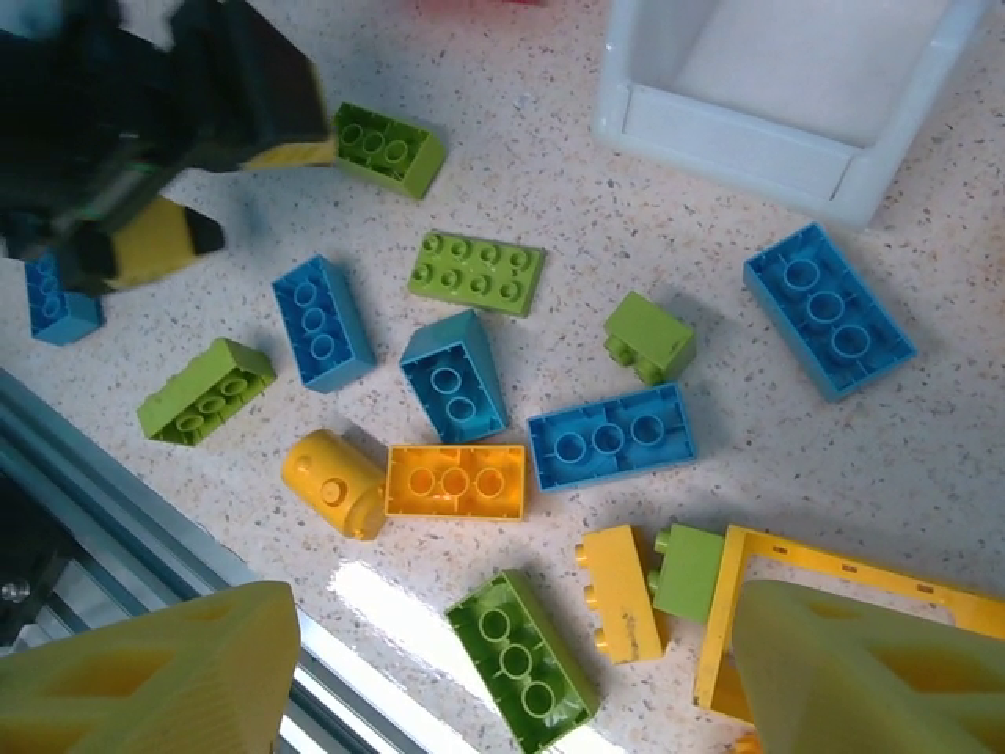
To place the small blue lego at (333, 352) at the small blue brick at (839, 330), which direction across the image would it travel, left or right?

right

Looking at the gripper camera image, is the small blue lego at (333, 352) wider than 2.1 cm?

Yes.

